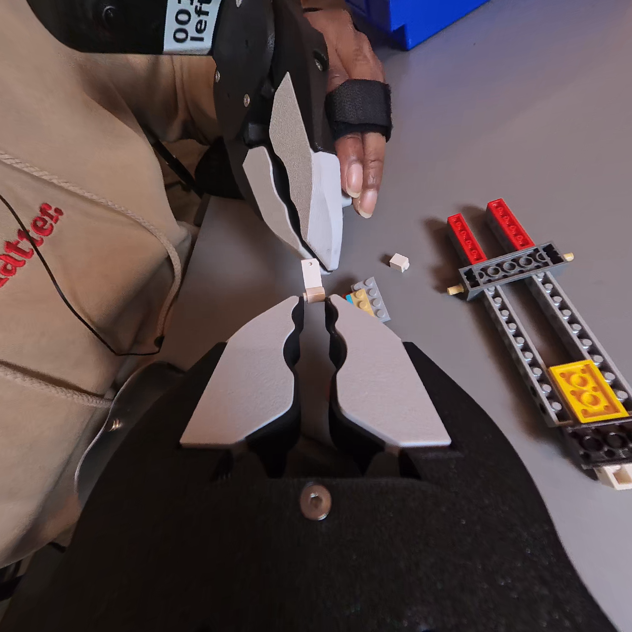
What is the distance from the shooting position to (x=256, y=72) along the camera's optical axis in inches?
5.33

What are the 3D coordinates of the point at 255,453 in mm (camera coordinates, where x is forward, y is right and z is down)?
(66, -15, 34)

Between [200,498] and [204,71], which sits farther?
[204,71]

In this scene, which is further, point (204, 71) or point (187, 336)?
point (204, 71)

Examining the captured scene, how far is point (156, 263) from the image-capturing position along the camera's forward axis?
0.246 meters

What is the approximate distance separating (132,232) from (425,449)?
0.270m

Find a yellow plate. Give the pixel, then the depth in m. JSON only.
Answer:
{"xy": [588, 389], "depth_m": 0.116}

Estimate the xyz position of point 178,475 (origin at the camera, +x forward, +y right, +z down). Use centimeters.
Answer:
(5.7, -3.0, 3.4)

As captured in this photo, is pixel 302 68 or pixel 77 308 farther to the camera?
pixel 77 308

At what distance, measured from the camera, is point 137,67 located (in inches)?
10.66

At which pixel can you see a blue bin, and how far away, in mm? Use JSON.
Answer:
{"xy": [410, 20], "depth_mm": 268}

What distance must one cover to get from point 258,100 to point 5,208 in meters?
0.174

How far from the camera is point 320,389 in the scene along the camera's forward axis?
17.3 cm

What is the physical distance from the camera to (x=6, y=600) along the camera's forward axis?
51.1 centimetres

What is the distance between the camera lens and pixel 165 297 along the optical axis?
267 mm

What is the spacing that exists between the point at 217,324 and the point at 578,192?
0.270 m

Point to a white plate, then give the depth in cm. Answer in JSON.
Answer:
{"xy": [310, 274], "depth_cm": 14.3}

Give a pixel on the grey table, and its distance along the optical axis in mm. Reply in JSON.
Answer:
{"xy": [513, 137], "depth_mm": 198}

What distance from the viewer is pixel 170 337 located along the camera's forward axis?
243 millimetres

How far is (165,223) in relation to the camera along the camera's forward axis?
0.264 metres

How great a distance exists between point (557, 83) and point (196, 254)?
0.341 m

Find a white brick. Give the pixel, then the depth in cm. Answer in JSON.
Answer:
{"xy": [398, 262], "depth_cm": 18.1}
